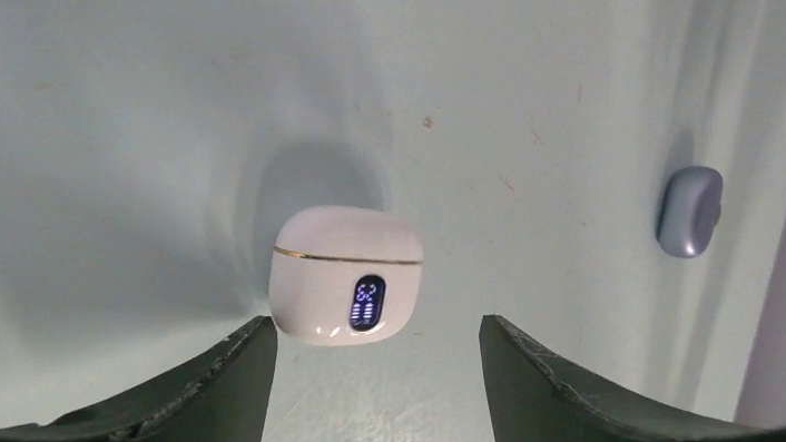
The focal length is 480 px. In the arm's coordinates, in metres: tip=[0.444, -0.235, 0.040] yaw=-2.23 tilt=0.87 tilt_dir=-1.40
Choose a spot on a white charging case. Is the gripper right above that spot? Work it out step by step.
White charging case: pixel (350, 251)
Going straight down, the gripper lands at: (366, 322)
Error right in the image ~ -0.005 m
Error up in the image ~ 0.025 m
Image right, in the arm's axes = (cos(yaw), sin(yaw)) = (cos(-2.23), sin(-2.23)) = (-0.612, -0.790)
Image up, in the arm's axes = (-sin(yaw), cos(yaw)) = (0.790, -0.612)
Move = error right * image right + error up * image up = -0.005 * (-0.612, -0.790) + 0.025 * (0.790, -0.612) = (0.023, -0.011) m
Target = tip + move = (0.444, -0.235) + (0.023, -0.011) = (0.467, -0.246) m
Distance to move = sqrt(0.023**2 + (-0.011)**2) = 0.025 m
Lined up (within 0.02 m)? 0.025 >= 0.02, so no
